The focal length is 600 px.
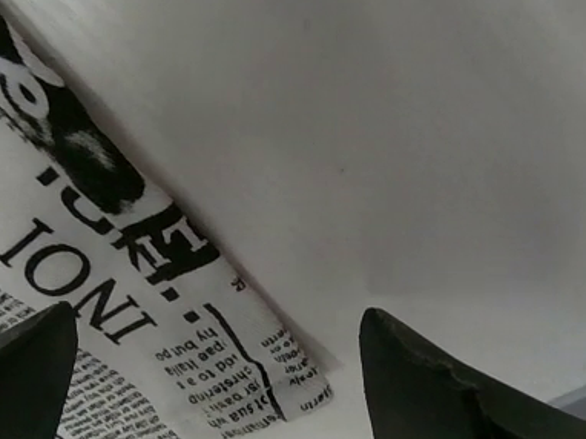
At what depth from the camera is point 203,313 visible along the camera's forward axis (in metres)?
0.17

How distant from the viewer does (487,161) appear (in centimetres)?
13.5

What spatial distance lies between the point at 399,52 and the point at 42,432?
0.345 feet

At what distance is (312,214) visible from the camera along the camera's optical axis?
0.474 feet

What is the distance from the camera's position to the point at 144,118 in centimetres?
13.1

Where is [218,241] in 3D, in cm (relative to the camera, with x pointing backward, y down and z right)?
(-15.0, 0.6, -1.9)

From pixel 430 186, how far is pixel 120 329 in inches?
3.73

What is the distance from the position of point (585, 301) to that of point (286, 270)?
3.02 inches

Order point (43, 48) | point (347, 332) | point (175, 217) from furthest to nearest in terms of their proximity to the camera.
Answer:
point (347, 332), point (175, 217), point (43, 48)

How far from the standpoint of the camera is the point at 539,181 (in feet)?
0.45

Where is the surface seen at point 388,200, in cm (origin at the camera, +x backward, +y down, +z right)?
(-14.2, -0.4, 2.2)

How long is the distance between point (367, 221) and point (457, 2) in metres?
0.05

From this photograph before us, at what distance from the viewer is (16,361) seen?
0.10m

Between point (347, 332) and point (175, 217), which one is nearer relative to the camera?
point (175, 217)

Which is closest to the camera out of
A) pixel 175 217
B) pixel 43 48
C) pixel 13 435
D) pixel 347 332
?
pixel 13 435

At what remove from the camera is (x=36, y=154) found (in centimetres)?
13.6

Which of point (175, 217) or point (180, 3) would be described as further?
point (175, 217)

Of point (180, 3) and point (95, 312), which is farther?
point (95, 312)

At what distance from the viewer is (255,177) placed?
13.9 centimetres

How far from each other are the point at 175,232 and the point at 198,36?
5.0cm

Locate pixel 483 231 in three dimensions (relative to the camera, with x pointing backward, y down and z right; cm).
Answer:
(-14.6, 0.3, 4.5)

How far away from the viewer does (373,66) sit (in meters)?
0.12

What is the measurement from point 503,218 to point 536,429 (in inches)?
3.01
